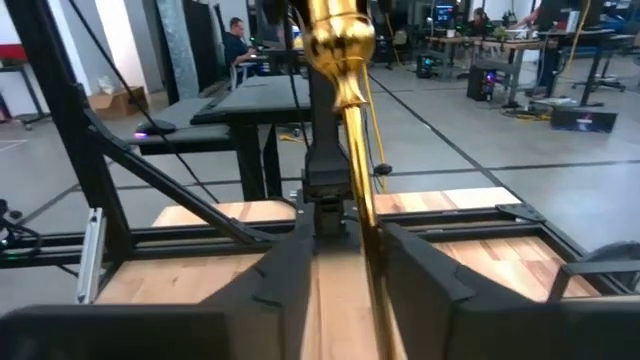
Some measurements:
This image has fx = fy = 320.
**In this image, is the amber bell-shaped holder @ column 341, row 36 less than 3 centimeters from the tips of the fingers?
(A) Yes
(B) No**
(B)

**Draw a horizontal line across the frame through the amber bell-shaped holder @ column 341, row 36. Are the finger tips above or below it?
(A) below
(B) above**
(A)

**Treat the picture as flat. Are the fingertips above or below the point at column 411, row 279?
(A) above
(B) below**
(A)

